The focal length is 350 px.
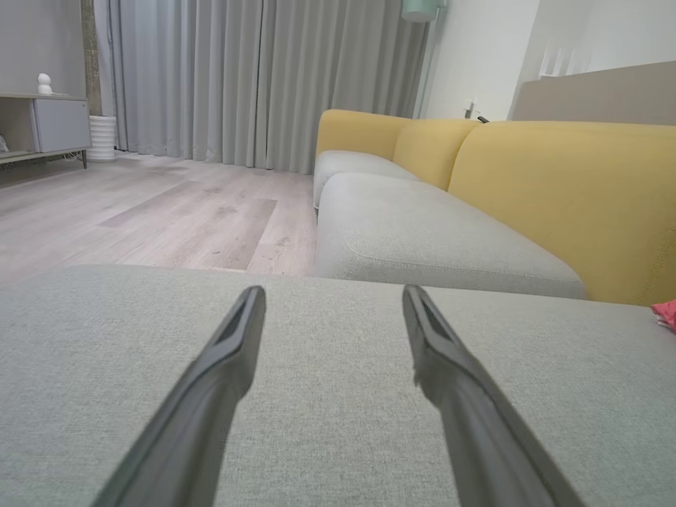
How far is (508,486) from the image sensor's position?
0.05 metres

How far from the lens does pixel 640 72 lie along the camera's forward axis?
3.462 feet

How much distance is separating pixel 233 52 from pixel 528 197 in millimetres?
3116

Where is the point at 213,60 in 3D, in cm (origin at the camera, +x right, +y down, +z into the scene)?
(-115.3, -177.9, 318.8)

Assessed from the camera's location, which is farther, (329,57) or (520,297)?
(329,57)

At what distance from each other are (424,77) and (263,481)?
141.84 inches

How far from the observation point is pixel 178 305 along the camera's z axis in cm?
34.2

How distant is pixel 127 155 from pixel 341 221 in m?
3.12

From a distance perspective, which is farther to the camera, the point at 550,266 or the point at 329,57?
the point at 329,57

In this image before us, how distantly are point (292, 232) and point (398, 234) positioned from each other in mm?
1069

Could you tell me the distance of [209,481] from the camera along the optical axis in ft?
0.20

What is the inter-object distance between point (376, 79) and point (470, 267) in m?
3.15

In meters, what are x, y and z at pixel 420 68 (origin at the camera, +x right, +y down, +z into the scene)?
(0.787, -1.760, 3.334)

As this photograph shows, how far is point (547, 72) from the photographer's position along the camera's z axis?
1.63 m

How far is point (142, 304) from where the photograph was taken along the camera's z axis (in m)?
0.34

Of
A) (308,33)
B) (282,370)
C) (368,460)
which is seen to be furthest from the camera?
(308,33)

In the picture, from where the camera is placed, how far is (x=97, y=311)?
0.32 meters

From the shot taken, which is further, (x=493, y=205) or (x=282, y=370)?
(x=493, y=205)

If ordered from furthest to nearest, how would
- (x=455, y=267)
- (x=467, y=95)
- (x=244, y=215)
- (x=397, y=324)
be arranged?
1. (x=467, y=95)
2. (x=244, y=215)
3. (x=455, y=267)
4. (x=397, y=324)

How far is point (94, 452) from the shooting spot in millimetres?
184

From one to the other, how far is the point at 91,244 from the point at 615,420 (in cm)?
155.9

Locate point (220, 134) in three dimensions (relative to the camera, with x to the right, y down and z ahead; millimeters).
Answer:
(-1155, -1177, 3407)

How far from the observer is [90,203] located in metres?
1.75
